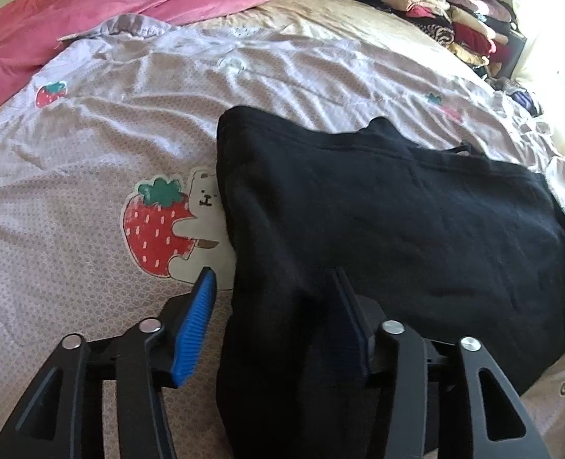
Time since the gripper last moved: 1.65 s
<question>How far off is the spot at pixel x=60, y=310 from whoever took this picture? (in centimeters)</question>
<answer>11.5</answer>
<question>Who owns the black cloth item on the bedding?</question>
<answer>The photo can't tell us who owns it.</answer>
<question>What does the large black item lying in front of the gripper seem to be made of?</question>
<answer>Soft fabric</answer>
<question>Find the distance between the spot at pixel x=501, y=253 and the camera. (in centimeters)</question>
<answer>16.1</answer>
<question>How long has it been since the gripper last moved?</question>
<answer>1.65 s</answer>
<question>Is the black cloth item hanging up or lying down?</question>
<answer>It is lying down on the patterned bedding.</answer>
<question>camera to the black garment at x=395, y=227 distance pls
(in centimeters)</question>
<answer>15.3</answer>
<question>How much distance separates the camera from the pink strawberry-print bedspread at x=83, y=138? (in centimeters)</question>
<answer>18.9</answer>
